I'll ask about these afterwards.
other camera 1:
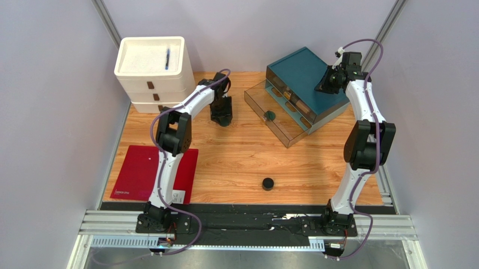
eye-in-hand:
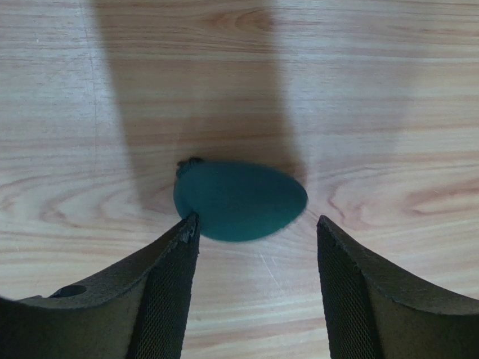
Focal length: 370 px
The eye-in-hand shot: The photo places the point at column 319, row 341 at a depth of 23.8 centimeters.
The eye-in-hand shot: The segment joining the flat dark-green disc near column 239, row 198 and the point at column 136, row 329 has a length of 7.4 centimeters.
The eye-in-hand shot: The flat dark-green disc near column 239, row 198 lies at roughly 14.2 centimeters from the camera.
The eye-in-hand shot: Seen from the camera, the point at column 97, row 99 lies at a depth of 12.0 centimeters.
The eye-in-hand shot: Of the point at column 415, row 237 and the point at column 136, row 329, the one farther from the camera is the point at column 415, row 237.
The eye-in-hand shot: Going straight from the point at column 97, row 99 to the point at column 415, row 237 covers 16.3 centimeters.
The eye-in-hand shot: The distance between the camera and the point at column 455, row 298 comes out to 7.0 centimeters.
